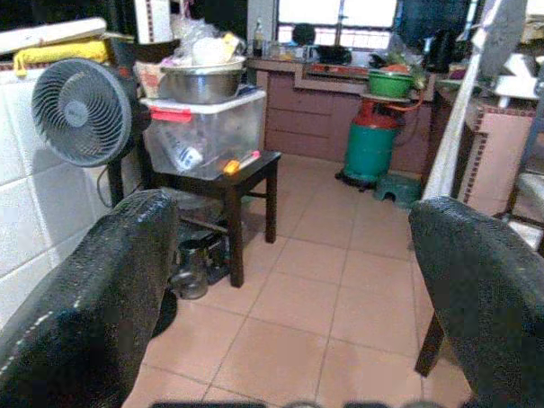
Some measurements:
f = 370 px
How much farther the point at (536, 149) is than the point at (160, 251) from the camera: 95cm.
Straight-line distance, the point at (47, 257) to the point at (160, 251): 119cm.
Measured from the camera, the point at (494, 331) is 7cm away.
The range from the camera to the point at (126, 145) is 87cm.
As the crow flies, the point at (137, 184) to the point at (126, 145) is 55cm.
In camera coordinates, the point at (47, 257) has a depth of 108cm.
The point at (494, 331) lies at a distance from the point at (536, 149) of about 121cm.
